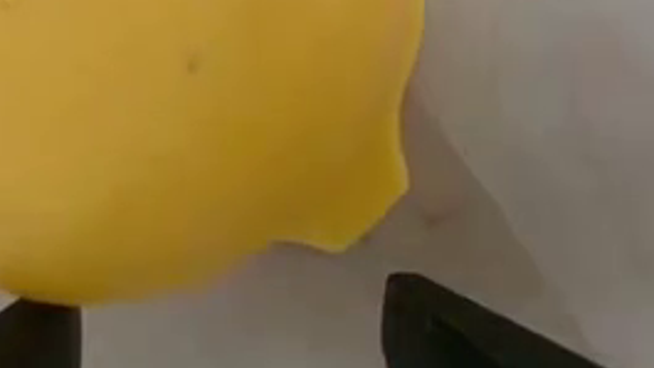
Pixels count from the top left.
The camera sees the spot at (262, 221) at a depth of 86 mm.
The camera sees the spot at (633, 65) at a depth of 113 mm.
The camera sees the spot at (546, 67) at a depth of 115 mm.
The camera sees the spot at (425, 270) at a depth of 123 mm.
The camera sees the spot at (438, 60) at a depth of 116 mm.
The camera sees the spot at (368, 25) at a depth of 82 mm.
